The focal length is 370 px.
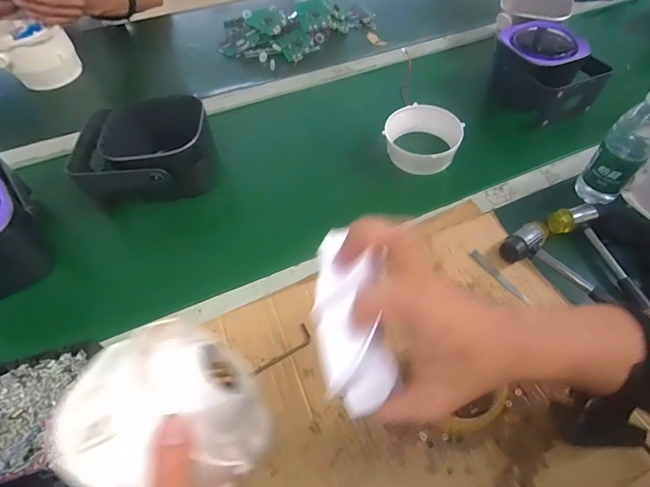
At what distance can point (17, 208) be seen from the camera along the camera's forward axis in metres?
0.536

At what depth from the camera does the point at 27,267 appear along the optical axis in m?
0.565

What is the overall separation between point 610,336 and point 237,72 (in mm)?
829

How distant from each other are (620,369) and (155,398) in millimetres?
312

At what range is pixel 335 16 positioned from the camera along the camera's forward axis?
86.4 centimetres

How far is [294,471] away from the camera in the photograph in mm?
377

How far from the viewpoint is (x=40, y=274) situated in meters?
0.580

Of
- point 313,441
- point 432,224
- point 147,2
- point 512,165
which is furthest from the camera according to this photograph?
point 147,2

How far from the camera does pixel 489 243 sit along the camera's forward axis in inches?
19.82

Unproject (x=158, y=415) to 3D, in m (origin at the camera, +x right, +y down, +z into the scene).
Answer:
(-0.102, 0.107, 0.248)

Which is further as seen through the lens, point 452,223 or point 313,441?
point 452,223

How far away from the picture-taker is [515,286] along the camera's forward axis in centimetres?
46.1

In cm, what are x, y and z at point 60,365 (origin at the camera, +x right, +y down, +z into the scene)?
(-26.5, 12.4, 41.6)

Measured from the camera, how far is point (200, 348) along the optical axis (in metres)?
0.295

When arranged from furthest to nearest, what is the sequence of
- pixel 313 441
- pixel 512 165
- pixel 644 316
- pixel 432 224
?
pixel 512 165, pixel 432 224, pixel 313 441, pixel 644 316

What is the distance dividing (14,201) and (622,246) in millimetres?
810

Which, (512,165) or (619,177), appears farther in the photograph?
(512,165)

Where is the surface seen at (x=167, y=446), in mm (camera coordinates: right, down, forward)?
(-91, 120, 233)

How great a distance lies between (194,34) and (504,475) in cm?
106.1

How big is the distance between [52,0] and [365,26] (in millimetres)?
608

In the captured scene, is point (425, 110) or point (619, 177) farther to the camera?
point (425, 110)

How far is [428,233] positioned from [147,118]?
0.457 m

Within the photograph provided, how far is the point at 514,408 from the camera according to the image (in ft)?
1.255
